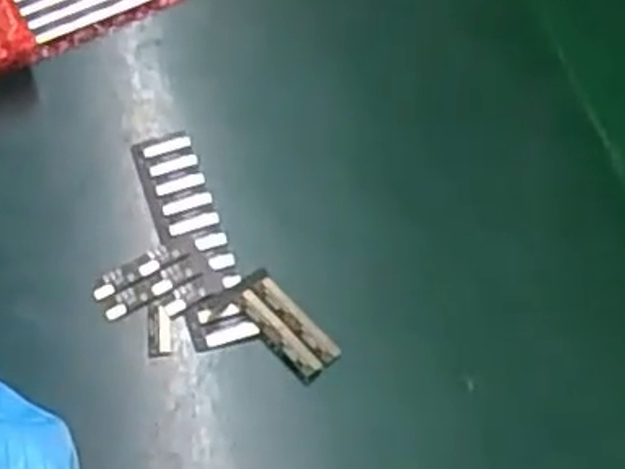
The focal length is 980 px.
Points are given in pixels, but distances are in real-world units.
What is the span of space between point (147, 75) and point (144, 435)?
16.5 cm

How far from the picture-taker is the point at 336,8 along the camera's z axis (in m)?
0.460

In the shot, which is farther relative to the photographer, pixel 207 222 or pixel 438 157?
pixel 438 157

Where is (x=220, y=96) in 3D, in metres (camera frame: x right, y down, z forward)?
(-0.040, -0.059, 0.419)

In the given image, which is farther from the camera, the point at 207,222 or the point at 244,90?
the point at 244,90

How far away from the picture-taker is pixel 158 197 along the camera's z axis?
39.1cm

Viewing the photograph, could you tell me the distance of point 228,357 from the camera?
0.358 metres

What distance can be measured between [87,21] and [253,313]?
17.2 centimetres

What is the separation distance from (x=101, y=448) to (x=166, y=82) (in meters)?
0.166

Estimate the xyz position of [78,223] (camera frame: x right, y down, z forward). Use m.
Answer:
(-0.093, -0.004, 0.382)

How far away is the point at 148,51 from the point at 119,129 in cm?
4.8

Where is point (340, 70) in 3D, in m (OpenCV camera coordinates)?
(0.012, -0.072, 0.437)

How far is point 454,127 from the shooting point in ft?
1.411

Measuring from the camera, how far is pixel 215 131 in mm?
409

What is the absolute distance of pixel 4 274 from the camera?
14.42 inches

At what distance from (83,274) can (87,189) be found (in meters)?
0.042

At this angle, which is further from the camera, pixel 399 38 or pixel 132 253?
pixel 399 38

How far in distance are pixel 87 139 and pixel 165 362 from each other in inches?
4.30

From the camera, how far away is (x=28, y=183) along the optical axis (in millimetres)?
392

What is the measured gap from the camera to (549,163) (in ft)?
1.374

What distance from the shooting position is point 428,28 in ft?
1.504
